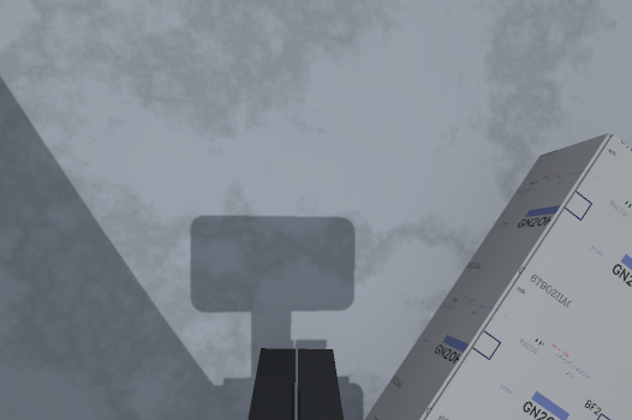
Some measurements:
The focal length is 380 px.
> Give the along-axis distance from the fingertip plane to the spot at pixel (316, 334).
1.7 centimeters
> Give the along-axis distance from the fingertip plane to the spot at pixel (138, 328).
1.0 centimeters
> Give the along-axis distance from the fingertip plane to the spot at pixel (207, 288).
1.7 centimeters
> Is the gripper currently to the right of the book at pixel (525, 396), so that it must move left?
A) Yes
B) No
B) No
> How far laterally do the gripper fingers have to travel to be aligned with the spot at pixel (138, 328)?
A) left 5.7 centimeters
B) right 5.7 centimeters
A) left 5.7 centimeters
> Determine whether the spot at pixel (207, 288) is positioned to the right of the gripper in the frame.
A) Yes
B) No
B) No
